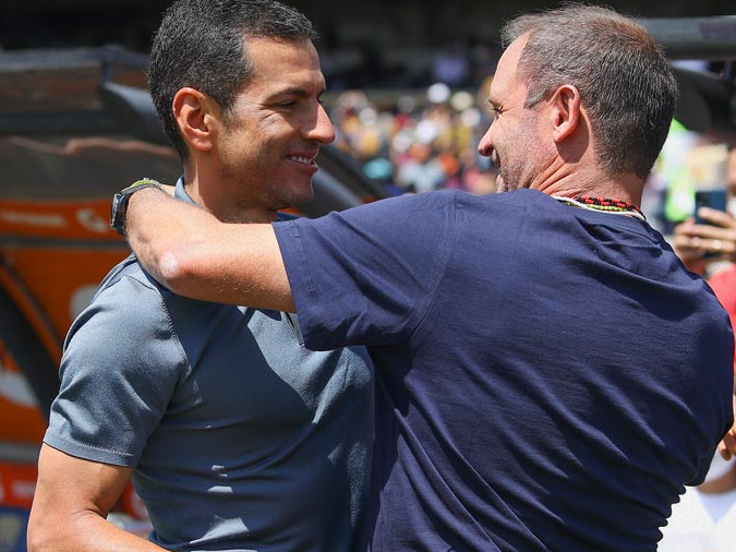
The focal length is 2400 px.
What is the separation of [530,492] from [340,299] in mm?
404

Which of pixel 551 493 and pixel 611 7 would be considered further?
pixel 611 7

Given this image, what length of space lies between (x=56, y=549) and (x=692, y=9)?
4110 mm

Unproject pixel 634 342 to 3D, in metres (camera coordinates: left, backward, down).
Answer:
(-0.38, -3.43, 0.09)

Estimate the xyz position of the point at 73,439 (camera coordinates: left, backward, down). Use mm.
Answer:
(439, -3575, 243)

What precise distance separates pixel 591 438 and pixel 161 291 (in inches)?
28.6

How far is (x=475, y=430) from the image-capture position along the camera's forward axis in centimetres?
344

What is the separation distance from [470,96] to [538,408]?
40135mm

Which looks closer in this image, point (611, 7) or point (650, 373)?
point (650, 373)

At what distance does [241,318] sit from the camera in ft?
12.6

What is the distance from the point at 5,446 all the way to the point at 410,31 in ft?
155

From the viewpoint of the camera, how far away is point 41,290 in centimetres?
928

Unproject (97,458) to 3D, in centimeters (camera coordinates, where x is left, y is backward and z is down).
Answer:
(40, -358, 27)

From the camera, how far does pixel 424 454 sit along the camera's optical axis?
3.50 m

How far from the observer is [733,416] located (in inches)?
156

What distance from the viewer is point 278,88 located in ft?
13.0

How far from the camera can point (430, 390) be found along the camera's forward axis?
3.44m

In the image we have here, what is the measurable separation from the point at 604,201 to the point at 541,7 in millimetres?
809

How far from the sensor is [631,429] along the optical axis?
3477mm

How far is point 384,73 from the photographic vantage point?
5304 cm
